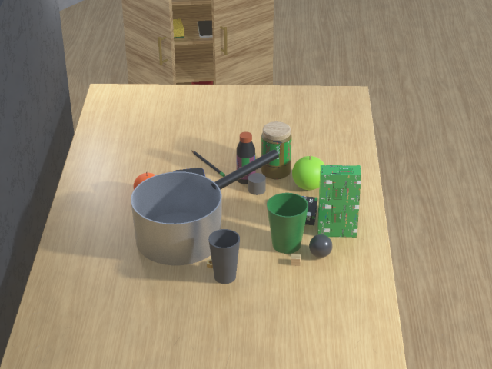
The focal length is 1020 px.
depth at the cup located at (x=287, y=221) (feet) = 7
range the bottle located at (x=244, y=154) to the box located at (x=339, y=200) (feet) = 1
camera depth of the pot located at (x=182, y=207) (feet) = 8
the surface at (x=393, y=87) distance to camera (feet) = 14
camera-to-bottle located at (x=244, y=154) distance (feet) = 8
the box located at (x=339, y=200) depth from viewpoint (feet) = 7
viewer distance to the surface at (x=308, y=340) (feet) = 7
